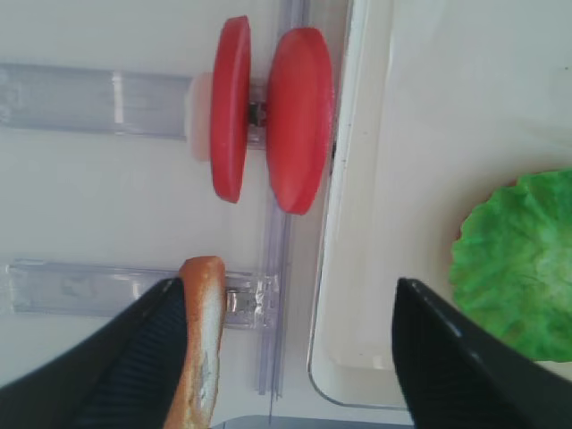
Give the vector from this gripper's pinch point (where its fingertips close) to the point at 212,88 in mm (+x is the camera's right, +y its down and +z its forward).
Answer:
(-28, -66, 36)

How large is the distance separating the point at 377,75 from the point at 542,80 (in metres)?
0.089

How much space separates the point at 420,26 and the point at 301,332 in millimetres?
195

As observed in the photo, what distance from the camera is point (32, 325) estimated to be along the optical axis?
0.919 ft

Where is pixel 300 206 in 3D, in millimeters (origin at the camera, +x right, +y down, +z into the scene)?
(6, 4, 183)

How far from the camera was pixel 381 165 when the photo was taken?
0.253 m

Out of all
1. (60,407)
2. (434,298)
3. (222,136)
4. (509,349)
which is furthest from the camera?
(222,136)

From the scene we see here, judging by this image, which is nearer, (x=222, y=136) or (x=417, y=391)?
(x=417, y=391)

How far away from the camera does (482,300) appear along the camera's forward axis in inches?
9.88

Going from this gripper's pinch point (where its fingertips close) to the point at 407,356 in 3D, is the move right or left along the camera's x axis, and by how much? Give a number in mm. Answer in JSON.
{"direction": "right", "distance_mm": 28}

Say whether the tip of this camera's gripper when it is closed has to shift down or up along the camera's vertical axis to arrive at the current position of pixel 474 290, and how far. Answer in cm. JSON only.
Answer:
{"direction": "down", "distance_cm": 2.5}

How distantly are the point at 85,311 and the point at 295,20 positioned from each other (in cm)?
21.5

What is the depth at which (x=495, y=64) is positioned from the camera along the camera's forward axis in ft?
0.780

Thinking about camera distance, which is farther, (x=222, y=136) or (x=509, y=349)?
(x=222, y=136)

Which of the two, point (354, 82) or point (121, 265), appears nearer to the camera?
point (354, 82)

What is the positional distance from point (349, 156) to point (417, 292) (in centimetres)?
15.2

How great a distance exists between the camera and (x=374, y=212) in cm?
26.1

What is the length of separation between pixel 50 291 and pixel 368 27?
0.801 ft

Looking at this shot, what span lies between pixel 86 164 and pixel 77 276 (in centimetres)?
7.2

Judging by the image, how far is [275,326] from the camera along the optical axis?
279 millimetres

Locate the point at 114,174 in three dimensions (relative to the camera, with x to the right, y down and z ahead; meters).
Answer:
(-0.099, -0.012, 0.253)

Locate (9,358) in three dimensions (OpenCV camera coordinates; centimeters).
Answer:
(-18.1, 10.6, 28.7)

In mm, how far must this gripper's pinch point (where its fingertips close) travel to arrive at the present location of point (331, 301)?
163

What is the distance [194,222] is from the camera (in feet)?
0.858

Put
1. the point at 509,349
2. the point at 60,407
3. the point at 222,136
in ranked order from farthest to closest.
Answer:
the point at 222,136 → the point at 509,349 → the point at 60,407

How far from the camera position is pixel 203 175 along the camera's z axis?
10.00 inches

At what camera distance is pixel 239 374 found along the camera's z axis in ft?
0.958
